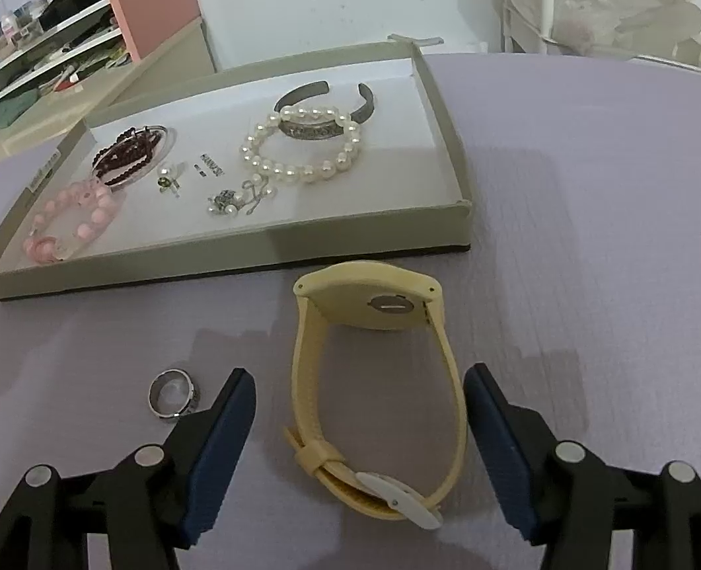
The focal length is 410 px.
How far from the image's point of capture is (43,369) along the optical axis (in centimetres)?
16.0

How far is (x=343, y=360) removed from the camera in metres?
0.145

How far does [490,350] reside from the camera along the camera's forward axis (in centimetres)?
13.9

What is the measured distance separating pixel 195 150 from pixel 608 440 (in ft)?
0.913

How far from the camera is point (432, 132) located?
221 mm

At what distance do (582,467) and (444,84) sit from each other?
0.867 ft

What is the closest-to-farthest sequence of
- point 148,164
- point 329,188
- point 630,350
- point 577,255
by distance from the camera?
point 630,350 < point 577,255 < point 329,188 < point 148,164

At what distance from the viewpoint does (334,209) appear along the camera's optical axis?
7.56 inches

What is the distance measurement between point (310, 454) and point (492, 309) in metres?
0.087

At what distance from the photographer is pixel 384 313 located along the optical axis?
0.428 ft

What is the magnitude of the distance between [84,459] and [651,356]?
229mm

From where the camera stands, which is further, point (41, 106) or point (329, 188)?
point (41, 106)

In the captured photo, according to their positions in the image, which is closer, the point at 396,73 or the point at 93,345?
the point at 93,345

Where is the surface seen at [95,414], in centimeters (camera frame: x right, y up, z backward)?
(-10.8, -5.6, -14.2)

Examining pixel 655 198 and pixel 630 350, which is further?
pixel 655 198

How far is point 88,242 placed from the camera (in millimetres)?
210

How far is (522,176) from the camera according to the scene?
0.626ft

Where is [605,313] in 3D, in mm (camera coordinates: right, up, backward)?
(101, -12, -139)

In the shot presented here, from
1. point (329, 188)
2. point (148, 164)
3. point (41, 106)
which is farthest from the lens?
point (41, 106)

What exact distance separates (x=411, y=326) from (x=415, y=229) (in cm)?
4.0

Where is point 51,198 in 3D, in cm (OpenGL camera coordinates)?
(-23.8, 6.6, -25.4)

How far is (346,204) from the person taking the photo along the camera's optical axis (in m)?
0.193

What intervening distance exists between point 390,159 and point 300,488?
0.166 metres
